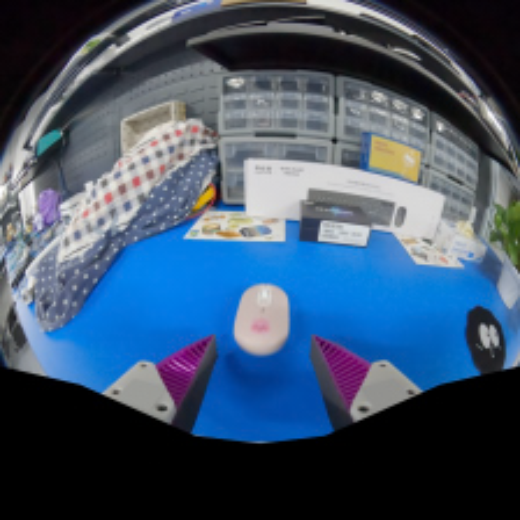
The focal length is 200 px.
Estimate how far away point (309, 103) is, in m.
0.362
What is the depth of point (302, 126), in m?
0.402
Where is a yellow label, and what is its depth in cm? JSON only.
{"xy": [386, 154], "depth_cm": 34.0}
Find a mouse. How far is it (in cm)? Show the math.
Position in the image: (263, 314)
Edges: (235, 319), (289, 319)
Size in the image = 289 − 235 = 54 px
Real size ≈ 5.8 cm
Distance = focal length × real size ÷ size in the image = 200 × 5.8 ÷ 54 = 21.5 cm
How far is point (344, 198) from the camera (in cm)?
42.0
